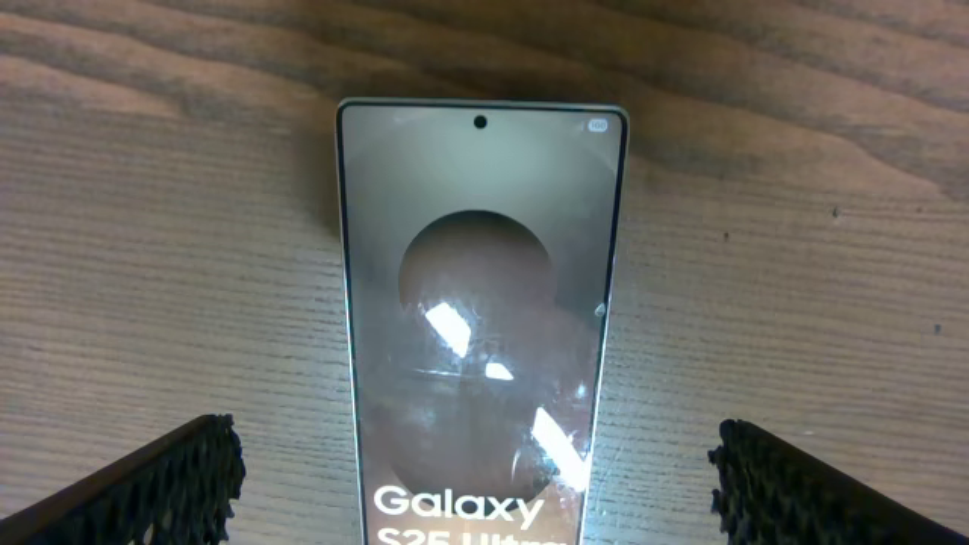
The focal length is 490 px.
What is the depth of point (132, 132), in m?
0.139
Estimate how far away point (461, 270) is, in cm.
14.1
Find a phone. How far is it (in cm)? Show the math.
Location: (482, 180)
Opposite edges: (348, 321), (606, 321)
Apparent size = 606 − 348 = 258 px
True size ≈ 7.6 cm
Distance = focal length × true size ÷ apparent size = 490 × 7.6 ÷ 258 = 14.4 cm
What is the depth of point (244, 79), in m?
0.135
